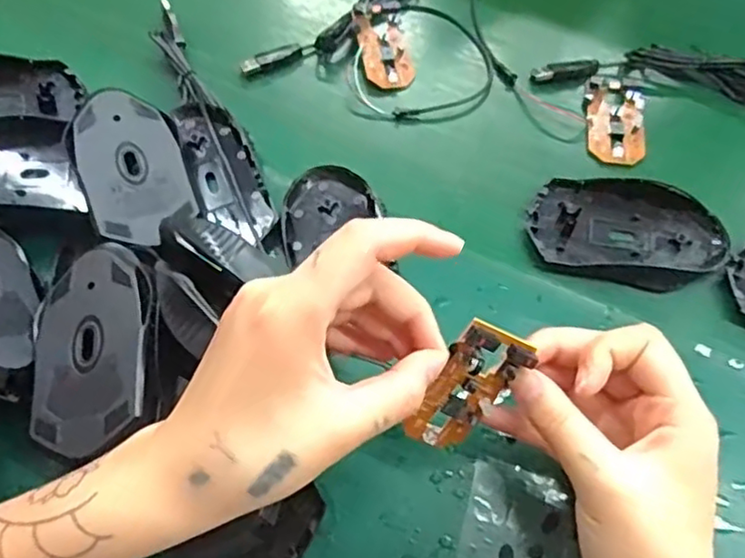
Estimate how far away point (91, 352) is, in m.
0.32
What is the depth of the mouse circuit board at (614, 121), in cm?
43.9
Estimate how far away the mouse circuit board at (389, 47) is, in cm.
46.9
